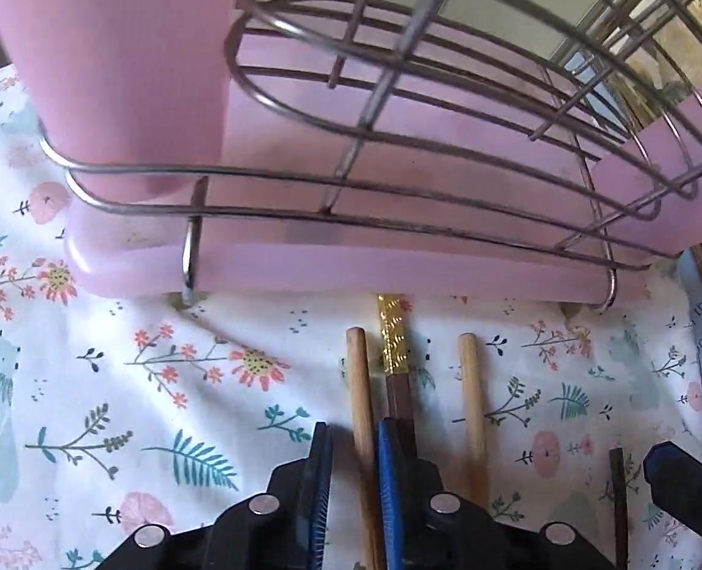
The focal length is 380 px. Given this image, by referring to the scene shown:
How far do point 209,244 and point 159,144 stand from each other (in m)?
0.03

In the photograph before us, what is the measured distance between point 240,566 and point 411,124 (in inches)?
7.11

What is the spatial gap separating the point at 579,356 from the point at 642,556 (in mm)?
134

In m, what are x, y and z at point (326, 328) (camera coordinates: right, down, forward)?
(-0.009, 0.016, 0.136)

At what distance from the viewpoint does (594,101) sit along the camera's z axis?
0.35 metres

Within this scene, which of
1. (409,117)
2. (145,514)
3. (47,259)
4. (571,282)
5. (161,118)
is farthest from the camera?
(409,117)

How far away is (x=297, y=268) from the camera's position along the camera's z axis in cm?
11.3

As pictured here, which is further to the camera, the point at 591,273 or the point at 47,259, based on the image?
the point at 591,273

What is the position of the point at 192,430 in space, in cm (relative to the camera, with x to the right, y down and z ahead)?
(-5.2, 4.6, 10.9)

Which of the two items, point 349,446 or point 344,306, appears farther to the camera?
point 344,306

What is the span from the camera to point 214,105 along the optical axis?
0.261ft

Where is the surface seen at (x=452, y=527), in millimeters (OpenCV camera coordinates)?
(21, 49, 65)

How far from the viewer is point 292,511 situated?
74 mm

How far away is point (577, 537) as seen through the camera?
0.182 feet

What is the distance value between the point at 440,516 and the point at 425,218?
90mm

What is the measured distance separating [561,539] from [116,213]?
0.14 meters

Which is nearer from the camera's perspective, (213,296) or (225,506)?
(225,506)

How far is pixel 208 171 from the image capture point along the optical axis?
87 mm

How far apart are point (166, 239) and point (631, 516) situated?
253 mm

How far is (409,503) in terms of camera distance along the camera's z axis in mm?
75

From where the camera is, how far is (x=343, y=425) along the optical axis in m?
0.12

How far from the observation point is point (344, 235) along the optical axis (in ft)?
0.38

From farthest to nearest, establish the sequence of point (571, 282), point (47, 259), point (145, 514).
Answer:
point (571, 282), point (47, 259), point (145, 514)
